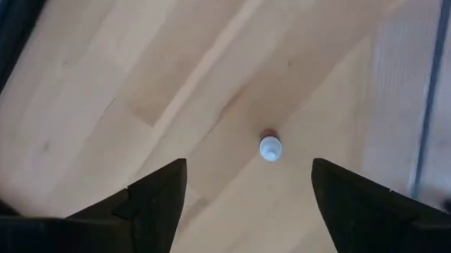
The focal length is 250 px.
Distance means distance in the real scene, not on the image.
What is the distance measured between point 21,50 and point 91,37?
77mm

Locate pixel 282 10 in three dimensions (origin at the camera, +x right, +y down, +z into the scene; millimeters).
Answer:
(49, -99, 212)

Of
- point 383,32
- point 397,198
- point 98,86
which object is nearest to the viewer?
point 397,198

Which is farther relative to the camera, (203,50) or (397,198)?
(203,50)

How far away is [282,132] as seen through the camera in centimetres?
23.3

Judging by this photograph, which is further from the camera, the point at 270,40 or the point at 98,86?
the point at 98,86

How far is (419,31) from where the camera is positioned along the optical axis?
7.83 inches

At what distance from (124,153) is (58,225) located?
0.783 ft

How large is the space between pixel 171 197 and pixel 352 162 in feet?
0.653

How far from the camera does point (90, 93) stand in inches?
9.92

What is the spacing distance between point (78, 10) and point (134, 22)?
5.7 centimetres

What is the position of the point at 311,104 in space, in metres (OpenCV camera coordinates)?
(0.078, -0.019, 0.224)

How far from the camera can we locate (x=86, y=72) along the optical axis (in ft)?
0.813

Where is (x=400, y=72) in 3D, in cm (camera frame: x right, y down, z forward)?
(14.9, -4.6, 20.7)

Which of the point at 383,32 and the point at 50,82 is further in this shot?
the point at 50,82

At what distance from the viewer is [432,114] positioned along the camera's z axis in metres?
0.210

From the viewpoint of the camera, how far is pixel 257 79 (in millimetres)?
227

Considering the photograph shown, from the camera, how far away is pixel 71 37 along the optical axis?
24.2cm

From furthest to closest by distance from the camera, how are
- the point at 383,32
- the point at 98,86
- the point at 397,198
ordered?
the point at 98,86 > the point at 383,32 > the point at 397,198

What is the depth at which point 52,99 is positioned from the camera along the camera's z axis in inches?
10.21

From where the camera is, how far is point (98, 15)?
9.20 inches

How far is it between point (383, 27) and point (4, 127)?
0.392 meters

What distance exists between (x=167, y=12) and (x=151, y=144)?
0.423 feet
